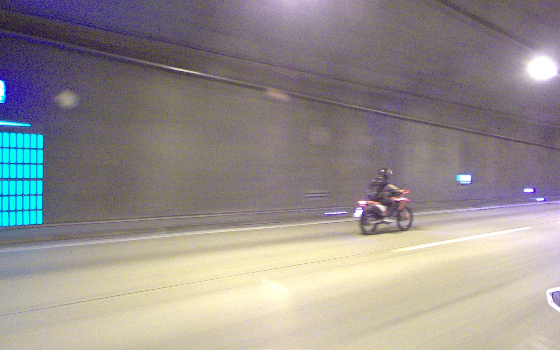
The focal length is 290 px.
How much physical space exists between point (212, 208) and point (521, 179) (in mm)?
23591

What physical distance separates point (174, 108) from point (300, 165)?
4.90 metres

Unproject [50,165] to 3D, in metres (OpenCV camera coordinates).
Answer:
(-5.79, -0.27, 7.16)

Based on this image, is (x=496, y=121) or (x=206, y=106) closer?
(x=206, y=106)

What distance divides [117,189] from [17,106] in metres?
2.85

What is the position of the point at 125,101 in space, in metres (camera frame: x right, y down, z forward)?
(-4.35, -2.03, 7.97)

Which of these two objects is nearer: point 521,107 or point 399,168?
point 399,168

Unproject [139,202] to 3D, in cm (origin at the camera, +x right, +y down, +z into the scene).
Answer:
(-408, 70, 822)

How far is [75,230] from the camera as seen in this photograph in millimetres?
6903

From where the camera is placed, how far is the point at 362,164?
42.1 feet

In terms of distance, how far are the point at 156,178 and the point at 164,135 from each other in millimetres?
1268

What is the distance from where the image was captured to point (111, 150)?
25.7 ft

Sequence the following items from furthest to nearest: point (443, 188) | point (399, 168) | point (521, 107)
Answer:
point (521, 107)
point (443, 188)
point (399, 168)

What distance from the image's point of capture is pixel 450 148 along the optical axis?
16422mm

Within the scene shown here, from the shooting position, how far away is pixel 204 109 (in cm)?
918

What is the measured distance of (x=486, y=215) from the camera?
37.7ft

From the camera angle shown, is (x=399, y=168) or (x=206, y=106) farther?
(x=399, y=168)

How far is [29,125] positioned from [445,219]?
41.8 ft

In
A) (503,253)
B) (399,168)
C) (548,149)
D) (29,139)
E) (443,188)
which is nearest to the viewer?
(503,253)

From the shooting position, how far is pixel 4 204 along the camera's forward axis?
6.75 metres

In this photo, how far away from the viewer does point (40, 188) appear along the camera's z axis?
7.13m

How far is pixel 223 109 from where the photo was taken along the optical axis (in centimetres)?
946

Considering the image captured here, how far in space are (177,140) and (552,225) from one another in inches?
484
